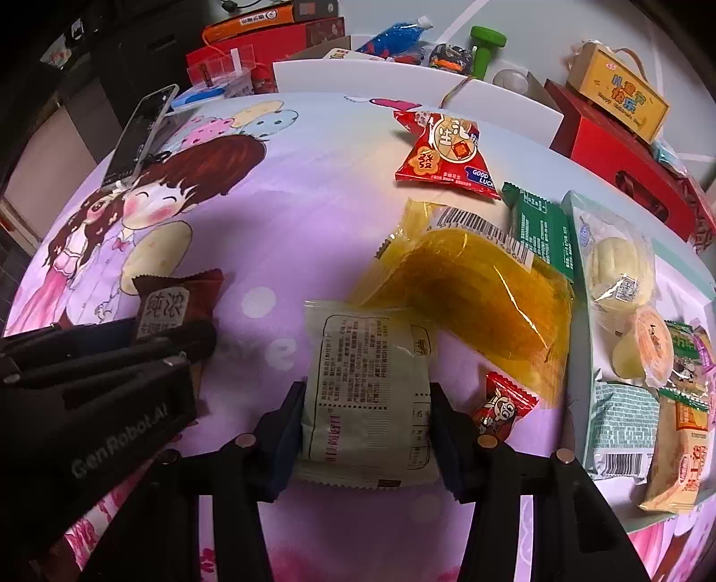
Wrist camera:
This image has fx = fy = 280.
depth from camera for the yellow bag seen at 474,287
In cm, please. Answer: Depth: 10.2 centimeters.
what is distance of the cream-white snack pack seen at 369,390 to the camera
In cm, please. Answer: Close to 10.6 centimeters.
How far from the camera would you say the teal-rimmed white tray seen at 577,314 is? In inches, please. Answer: The camera is 4.9 inches from the teal-rimmed white tray seen at 577,314.
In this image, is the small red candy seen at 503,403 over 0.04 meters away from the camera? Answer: Yes.
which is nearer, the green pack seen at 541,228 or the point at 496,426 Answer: The point at 496,426 is nearer.
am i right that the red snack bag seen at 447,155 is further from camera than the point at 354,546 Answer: Yes.
